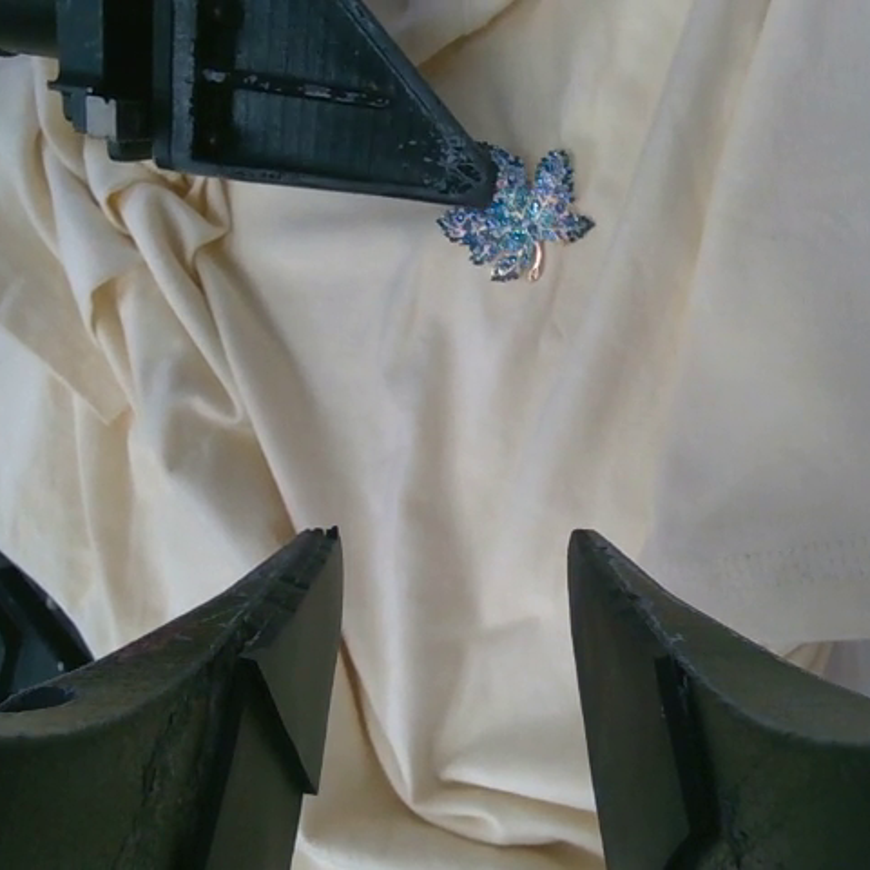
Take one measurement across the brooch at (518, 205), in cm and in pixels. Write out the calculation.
Real size ≈ 4.1 cm
Edge pixels: (470, 254), (568, 156)
Size in the image = √((568 − 470)² + (254 − 156)²) = 139 px
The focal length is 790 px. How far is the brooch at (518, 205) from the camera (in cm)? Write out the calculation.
Depth = focal length × real size / size in the image = 790 × 4.1 / 139 = 23.3 cm
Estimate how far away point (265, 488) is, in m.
0.272
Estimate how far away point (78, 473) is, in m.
0.342
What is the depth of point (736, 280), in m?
0.196
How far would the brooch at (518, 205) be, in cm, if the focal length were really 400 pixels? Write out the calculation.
Depth = focal length × real size / size in the image = 400 × 4.1 / 139 = 11.8 cm
